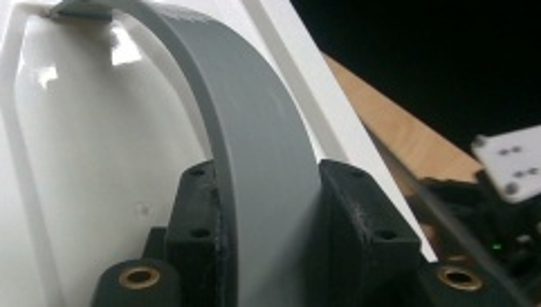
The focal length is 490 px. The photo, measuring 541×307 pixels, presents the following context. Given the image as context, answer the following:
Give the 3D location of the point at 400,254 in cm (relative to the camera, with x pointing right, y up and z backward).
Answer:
(2.0, -1.6, -7.6)

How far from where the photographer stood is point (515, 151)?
0.975 feet

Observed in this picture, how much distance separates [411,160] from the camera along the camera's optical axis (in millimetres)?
592

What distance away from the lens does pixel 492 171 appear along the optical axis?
29.2cm

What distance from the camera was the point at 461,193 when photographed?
0.353 meters

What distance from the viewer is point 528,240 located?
0.302 m

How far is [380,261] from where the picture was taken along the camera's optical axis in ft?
0.247

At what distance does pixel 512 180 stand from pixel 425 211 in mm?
74

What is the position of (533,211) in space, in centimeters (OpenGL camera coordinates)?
(15.0, -3.4, -29.1)

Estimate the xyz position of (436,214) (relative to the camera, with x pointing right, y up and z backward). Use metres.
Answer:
(0.113, -0.042, -0.342)

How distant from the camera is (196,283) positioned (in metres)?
0.076

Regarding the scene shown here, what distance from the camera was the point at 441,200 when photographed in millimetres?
354

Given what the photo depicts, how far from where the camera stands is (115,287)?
2.58 inches
